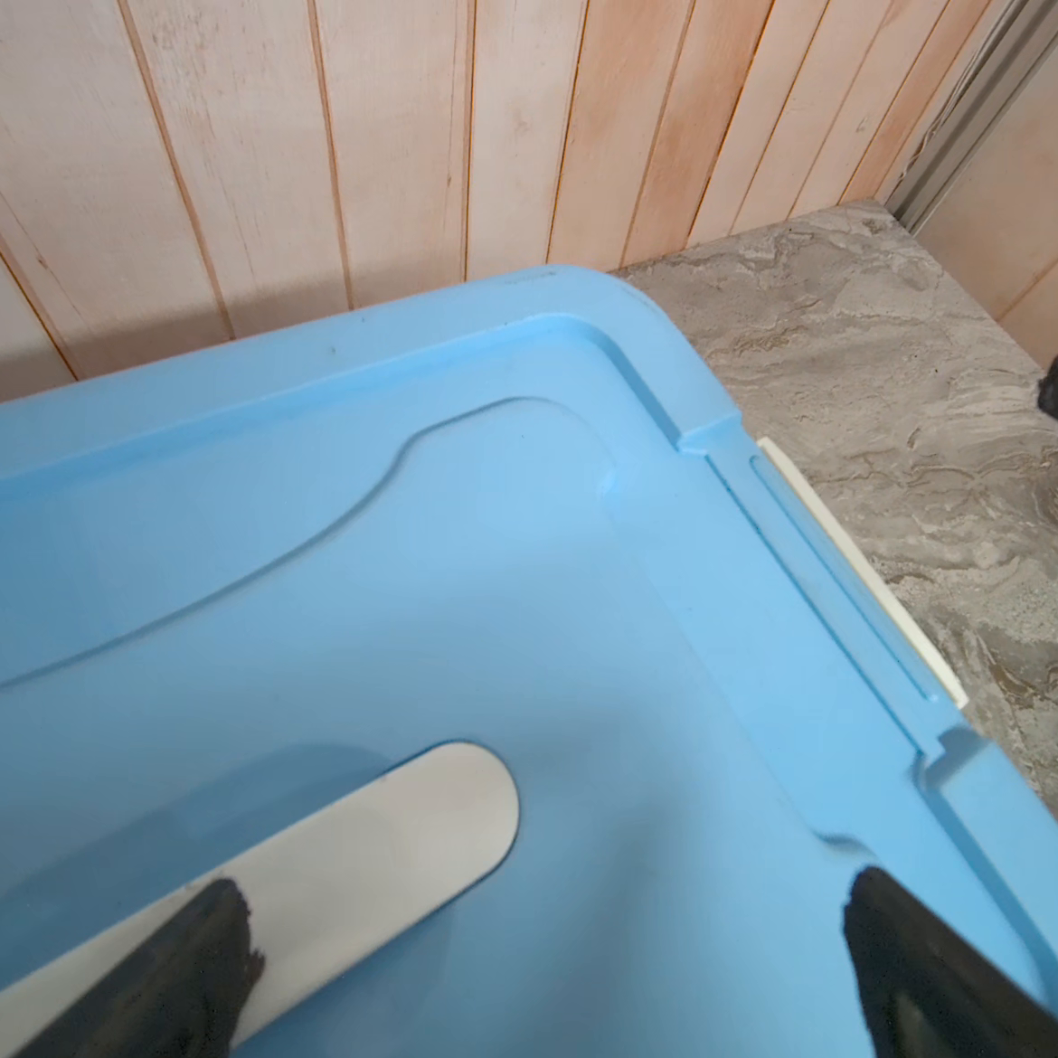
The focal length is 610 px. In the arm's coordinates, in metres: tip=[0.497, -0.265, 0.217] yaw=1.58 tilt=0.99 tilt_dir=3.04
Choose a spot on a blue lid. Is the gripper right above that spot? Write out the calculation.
Blue lid: at (77, 627)
Where the gripper would land: (519, 915)
Gap right in the picture ≈ -0.090 m
Gap up in the picture ≈ 0.048 m
Picture right, in the arm's axes = (cos(yaw), sin(yaw)) = (cos(1.58), sin(1.58)) = (-0.009, 1.000)
Picture up, in the arm's axes = (-sin(yaw), cos(yaw)) = (-1.000, -0.009)
Move = gap right × picture right + gap up × picture up = -0.090 × (-0.009, 1.000) + 0.048 × (-1.000, -0.009) = (-0.047, -0.090) m
New position = tip + move = (0.497, -0.265) + (-0.047, -0.090) = (0.450, -0.355) m
Length of the move = √((-0.047)² + (-0.090)²) = 0.102 m
Lined up (within 0.02 m)? 0.102 ≥ 0.02, so no
